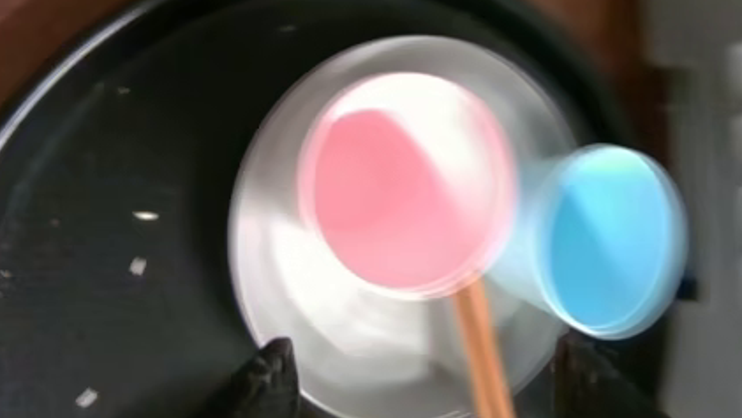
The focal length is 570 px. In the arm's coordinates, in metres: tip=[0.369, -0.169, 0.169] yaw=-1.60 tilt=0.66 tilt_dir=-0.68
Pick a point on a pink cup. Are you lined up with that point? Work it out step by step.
Pink cup: at (406, 163)
Spot straight below the gripper: (259, 258)
Offset right in the image ≈ 0.039 m
Offset up in the image ≈ 0.040 m
Image right, in the arm's axes = (cos(yaw), sin(yaw)) = (cos(-1.60), sin(-1.60)) = (-0.029, -1.000)
Image up, in the arm's axes = (-sin(yaw), cos(yaw)) = (1.000, -0.029)
Move = offset right · image right + offset up · image up = 0.039 · (-0.029, -1.000) + 0.040 · (1.000, -0.029) = (0.039, -0.040) m
New position = tip + move = (0.369, -0.169) + (0.039, -0.040) = (0.408, -0.209) m
Distance to move = √(0.039² + (-0.040)²) = 0.056 m
Lined up (within 0.02 m)? 0.056 ≥ 0.02, so no
